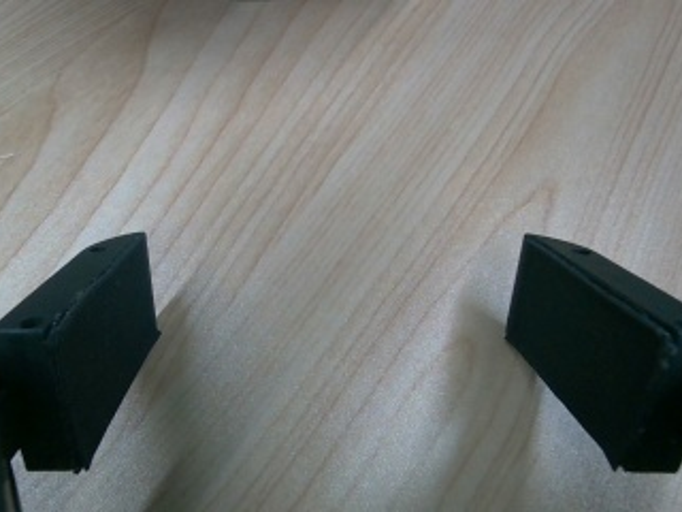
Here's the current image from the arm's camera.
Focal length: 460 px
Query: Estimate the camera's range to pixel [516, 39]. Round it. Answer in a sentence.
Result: Along the camera's viewing axis, pixel [516, 39] is 15 cm out.
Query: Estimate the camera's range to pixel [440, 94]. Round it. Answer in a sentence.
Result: Along the camera's viewing axis, pixel [440, 94] is 14 cm out.
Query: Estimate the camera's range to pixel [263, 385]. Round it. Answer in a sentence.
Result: Along the camera's viewing axis, pixel [263, 385] is 10 cm out.
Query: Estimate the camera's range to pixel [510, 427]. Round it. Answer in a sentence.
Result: Along the camera's viewing axis, pixel [510, 427] is 10 cm out.
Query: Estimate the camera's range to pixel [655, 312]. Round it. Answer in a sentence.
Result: Along the camera's viewing axis, pixel [655, 312] is 7 cm out.
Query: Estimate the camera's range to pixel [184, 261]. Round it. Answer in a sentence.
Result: Along the camera's viewing axis, pixel [184, 261] is 11 cm out.
